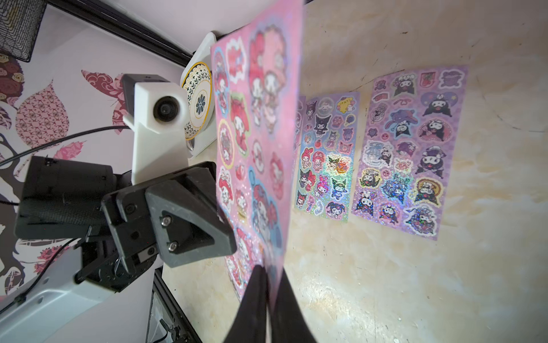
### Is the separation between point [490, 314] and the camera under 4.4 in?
Nope.

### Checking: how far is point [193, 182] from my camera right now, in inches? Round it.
Roughly 6 in.

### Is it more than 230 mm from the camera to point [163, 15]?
Yep.

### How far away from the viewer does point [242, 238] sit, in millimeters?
Roughly 110 mm.

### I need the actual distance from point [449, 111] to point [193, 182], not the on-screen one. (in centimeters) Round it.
Roughly 26 cm.

